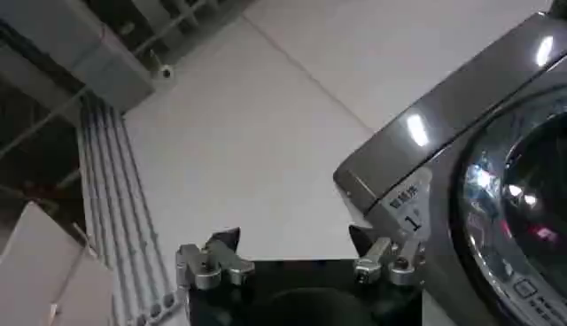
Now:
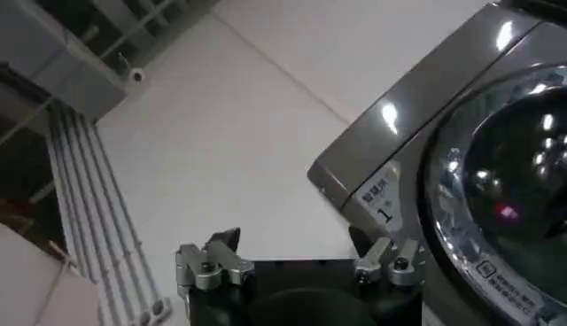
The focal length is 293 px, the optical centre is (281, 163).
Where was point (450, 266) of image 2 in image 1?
[481, 283]
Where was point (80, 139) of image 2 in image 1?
[107, 130]
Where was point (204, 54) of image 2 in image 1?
[232, 55]
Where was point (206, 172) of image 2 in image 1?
[226, 170]
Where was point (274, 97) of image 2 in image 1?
[298, 101]
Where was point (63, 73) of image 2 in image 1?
[98, 65]
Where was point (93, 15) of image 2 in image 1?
[131, 12]
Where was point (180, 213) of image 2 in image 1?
[197, 208]
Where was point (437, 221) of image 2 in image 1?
[471, 236]
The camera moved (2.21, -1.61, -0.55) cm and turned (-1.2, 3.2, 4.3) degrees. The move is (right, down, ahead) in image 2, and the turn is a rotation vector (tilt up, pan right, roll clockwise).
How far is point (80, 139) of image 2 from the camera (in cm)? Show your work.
Match in image 1: (107, 130)
Lens distortion: small
Corrected for the turn = (107, 130) rotated by (1.2, -3.2, -4.3) degrees = (81, 137)
Shift in y = 137 - 139 = -2 px, too small to triangulate
Depth by eye ≈ 245.1 cm
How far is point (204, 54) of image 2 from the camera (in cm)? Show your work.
Match in image 1: (232, 55)
Lens distortion: small
Corrected for the turn = (232, 55) rotated by (1.2, -3.2, -4.3) degrees = (206, 51)
Shift in y = 51 - 54 = -3 px, too small to triangulate
Depth by eye ≈ 240.4 cm
